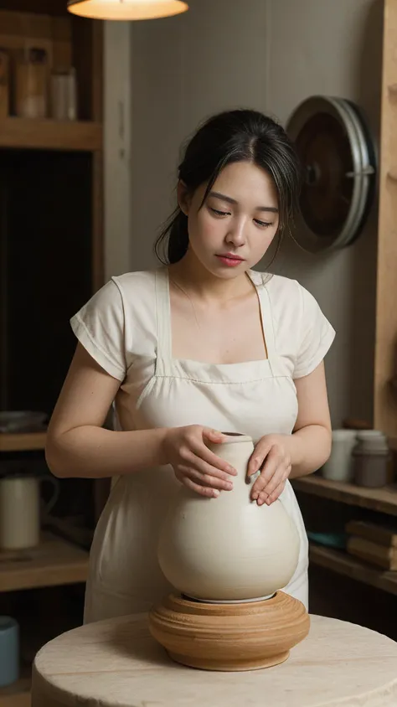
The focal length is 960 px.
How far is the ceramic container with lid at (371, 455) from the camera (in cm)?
232.0
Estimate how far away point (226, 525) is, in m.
1.263
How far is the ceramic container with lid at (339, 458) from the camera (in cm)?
243.8
